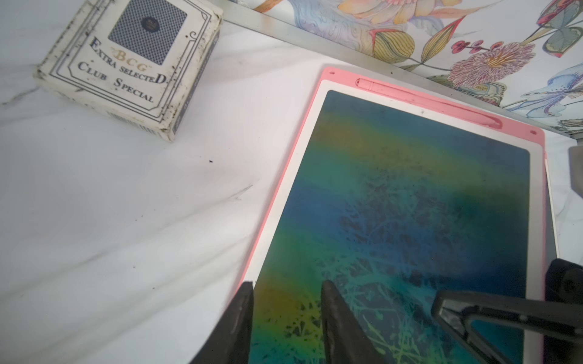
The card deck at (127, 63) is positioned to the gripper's left.
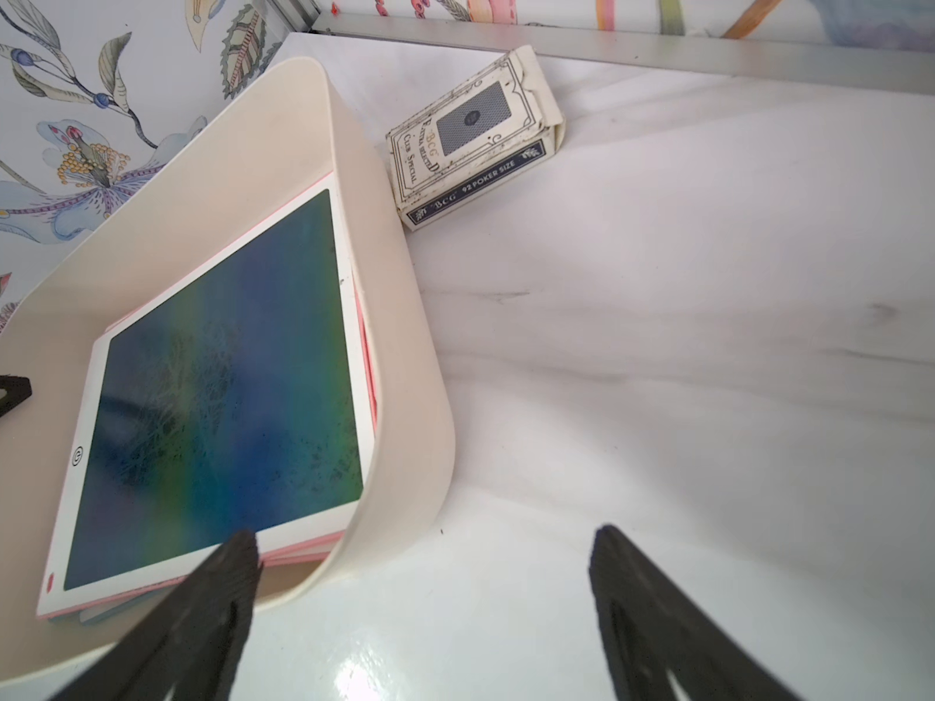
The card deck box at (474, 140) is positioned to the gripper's right.
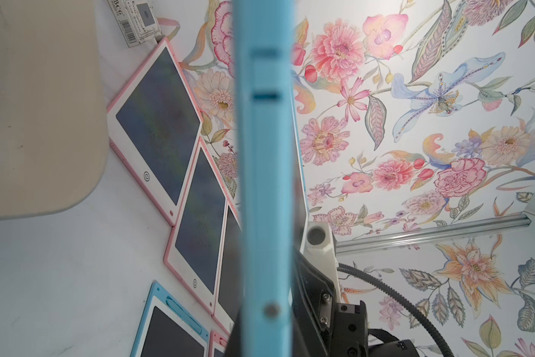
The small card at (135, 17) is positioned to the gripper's left.
